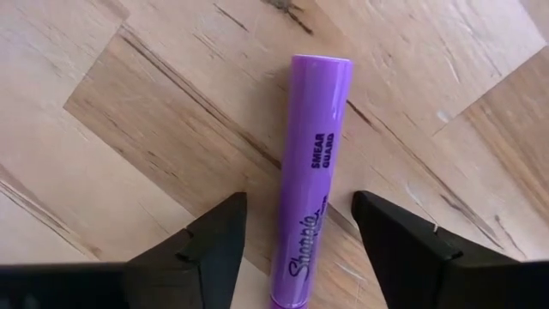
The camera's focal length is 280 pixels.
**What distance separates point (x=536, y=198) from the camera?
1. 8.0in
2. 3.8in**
2

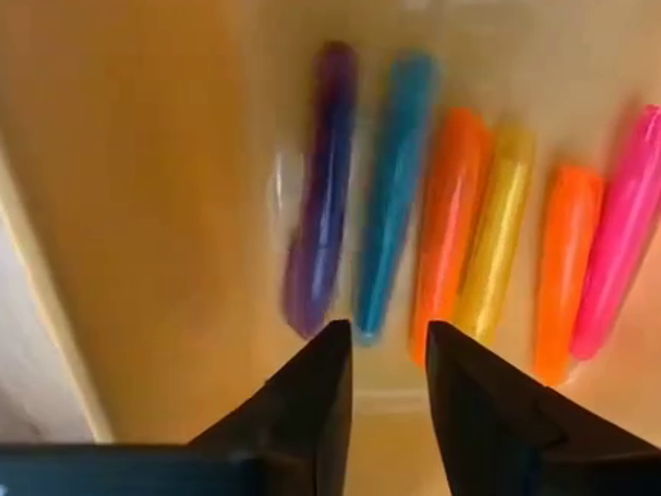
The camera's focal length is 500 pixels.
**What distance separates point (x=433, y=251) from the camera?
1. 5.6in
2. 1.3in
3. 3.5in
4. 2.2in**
1

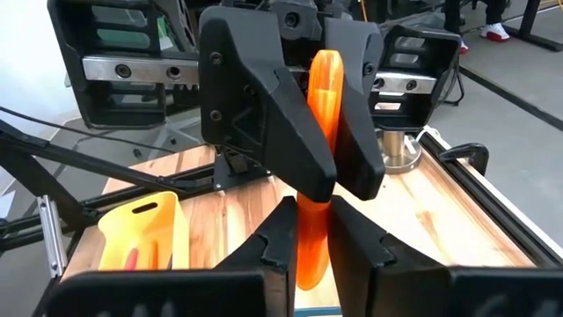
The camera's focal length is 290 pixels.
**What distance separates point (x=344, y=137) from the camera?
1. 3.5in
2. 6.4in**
1

